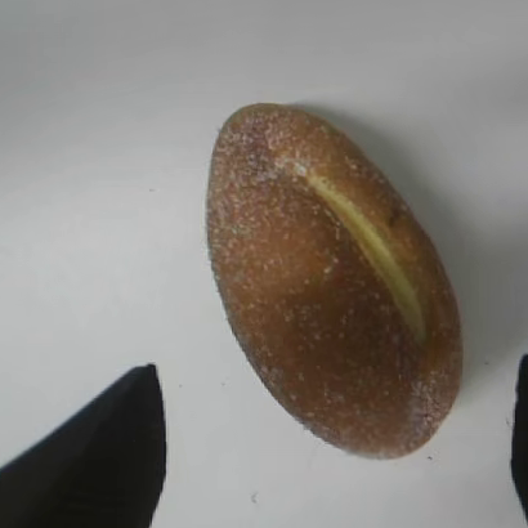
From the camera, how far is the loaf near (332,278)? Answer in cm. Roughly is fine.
The loaf near (332,278) appears at a camera distance of 16 cm.
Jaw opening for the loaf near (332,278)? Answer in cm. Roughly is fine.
Side to side, the width of the loaf near (332,278) is about 6 cm.
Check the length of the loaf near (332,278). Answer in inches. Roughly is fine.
Measured along its longest side, the loaf near (332,278) is about 4 in.
